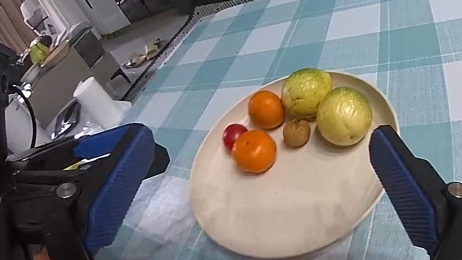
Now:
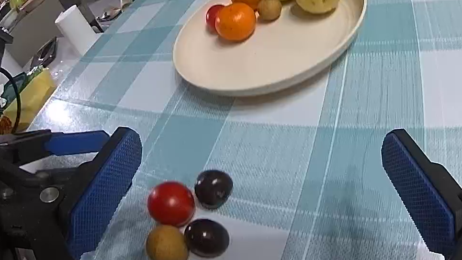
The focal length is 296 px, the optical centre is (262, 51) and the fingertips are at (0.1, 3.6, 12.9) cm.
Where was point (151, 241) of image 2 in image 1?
out of view
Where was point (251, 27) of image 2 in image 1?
[272, 158]
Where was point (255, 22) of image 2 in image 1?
[276, 152]
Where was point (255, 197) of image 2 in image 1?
out of view
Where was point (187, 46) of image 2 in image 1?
[205, 171]
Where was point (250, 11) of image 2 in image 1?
[270, 143]
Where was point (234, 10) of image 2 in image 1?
[252, 142]
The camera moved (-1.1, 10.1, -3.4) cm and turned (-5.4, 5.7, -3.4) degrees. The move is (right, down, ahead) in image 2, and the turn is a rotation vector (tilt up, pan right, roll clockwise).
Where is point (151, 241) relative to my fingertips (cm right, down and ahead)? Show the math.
Match in image 1: out of view, so can't triangulate
Depth by eye ≈ 14.5 cm
Right of the camera ≈ -6.8 cm
Down from the camera ≈ 11.7 cm
From the fingertips = (right, down, depth) - fingertips = (-6.8, 11.7, 14.5) - (0.1, 3.6, 12.9) = (-6.9, 8.1, 1.6) cm
Is that point where the fingertips would close? no
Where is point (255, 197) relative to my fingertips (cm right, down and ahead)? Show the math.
Match in image 1: out of view, so can't triangulate
Depth by eye ≈ 18.2 cm
Right of the camera ≈ -0.4 cm
Down from the camera ≈ 9.9 cm
From the fingertips = (right, down, depth) - fingertips = (-0.4, 9.9, 18.2) - (0.1, 3.6, 12.9) = (-0.5, 6.3, 5.3) cm
Is that point where the fingertips would close? no
